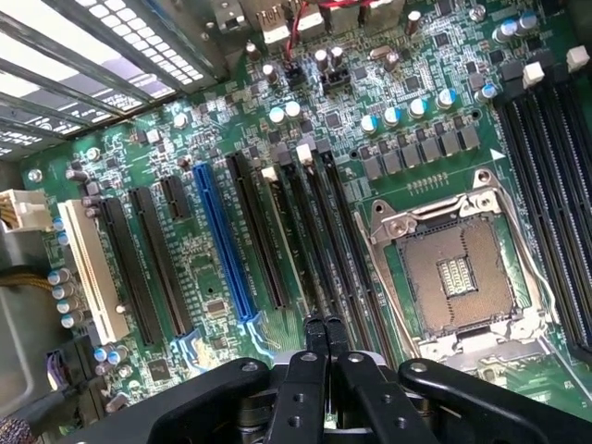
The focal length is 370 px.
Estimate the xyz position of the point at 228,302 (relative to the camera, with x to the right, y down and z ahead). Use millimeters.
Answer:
(-39, 45, 213)

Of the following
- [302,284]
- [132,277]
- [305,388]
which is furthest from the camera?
[132,277]

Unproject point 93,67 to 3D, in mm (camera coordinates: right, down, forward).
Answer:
(-87, -69, 156)

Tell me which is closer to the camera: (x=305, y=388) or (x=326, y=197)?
(x=305, y=388)

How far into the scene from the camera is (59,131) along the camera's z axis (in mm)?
206

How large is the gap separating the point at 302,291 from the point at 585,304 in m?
0.144

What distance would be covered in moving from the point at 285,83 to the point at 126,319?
0.169 meters

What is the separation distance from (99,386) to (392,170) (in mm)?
215

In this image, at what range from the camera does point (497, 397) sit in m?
0.087

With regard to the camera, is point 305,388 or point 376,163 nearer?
point 305,388

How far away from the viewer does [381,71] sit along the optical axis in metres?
0.195

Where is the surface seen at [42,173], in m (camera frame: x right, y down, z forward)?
(-0.157, -0.033, 0.223)

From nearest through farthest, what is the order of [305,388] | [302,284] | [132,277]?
[305,388], [302,284], [132,277]

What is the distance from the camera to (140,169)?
0.707ft

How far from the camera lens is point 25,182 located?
22.5cm

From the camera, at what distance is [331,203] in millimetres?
200

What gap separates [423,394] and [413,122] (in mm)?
143

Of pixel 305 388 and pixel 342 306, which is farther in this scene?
pixel 342 306

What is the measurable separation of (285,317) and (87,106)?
15.6 centimetres

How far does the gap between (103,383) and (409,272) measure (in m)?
0.196

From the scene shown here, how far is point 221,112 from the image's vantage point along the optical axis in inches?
8.18

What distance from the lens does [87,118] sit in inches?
7.97

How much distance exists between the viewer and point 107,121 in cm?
21.3
